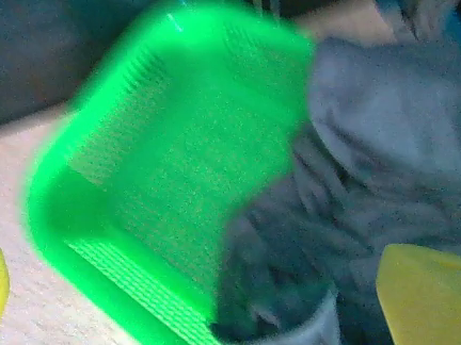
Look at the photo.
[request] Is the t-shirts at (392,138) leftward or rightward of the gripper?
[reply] Right, as far as I can tell.
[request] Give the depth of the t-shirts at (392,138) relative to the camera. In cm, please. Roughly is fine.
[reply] 30 cm from the camera.
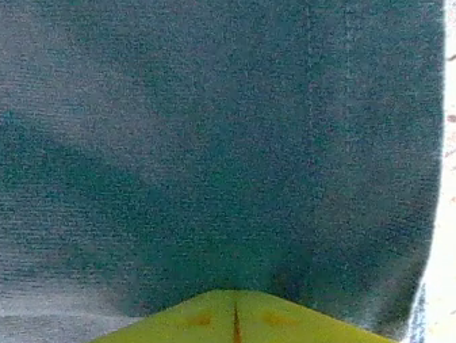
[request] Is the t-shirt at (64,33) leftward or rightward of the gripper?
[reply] Left, as far as I can tell.
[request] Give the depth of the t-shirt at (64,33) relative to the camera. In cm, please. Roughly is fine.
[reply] 9 cm from the camera.
